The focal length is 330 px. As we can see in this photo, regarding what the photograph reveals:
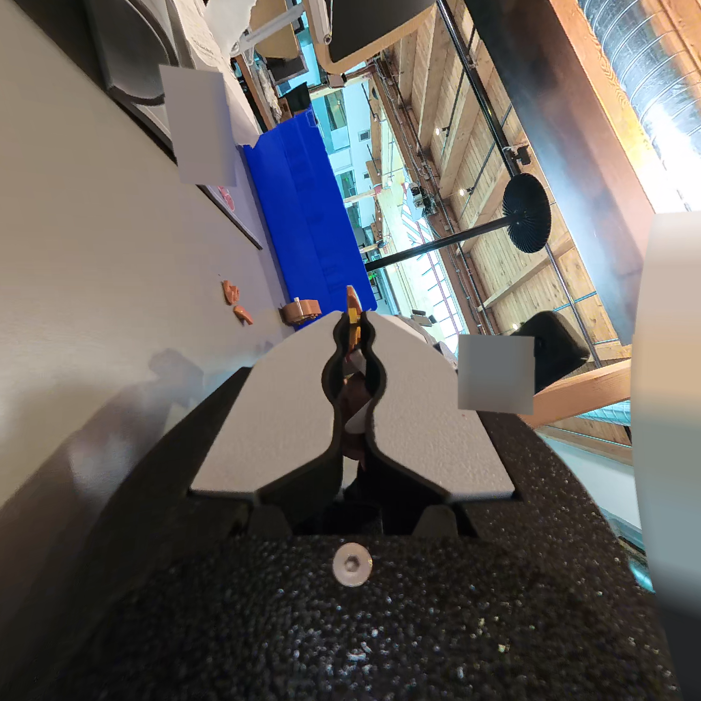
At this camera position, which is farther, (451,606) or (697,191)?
(697,191)

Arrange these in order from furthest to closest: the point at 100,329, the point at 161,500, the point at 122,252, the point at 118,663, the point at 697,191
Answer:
the point at 697,191 → the point at 122,252 → the point at 100,329 → the point at 161,500 → the point at 118,663

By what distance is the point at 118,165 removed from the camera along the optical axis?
14.2cm

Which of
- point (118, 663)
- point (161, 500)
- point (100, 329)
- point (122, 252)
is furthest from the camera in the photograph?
point (122, 252)

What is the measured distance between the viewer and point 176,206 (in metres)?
0.184

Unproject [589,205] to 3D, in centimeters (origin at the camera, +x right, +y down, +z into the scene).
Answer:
(157.4, -95.7, 209.1)

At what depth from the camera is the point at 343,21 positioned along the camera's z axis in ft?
1.597

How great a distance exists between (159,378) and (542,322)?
0.233m

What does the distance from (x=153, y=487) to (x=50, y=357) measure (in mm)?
52

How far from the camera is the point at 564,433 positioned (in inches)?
184.14

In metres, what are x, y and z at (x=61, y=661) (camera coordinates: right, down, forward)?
(-0.037, 0.040, 0.044)

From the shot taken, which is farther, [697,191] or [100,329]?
[697,191]

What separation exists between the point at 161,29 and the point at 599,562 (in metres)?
0.219

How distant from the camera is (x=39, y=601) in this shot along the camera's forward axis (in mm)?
69

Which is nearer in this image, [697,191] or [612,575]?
[612,575]

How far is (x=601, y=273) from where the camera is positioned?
2036 mm

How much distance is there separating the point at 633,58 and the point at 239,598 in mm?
2603

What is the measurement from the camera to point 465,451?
0.233 feet

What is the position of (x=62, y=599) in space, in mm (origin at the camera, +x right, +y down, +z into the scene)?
(-62, 54, 73)

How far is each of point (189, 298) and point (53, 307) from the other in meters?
0.076

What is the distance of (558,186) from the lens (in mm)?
2125

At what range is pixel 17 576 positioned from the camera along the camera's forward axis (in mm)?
67

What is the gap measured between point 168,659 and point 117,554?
2.1 centimetres
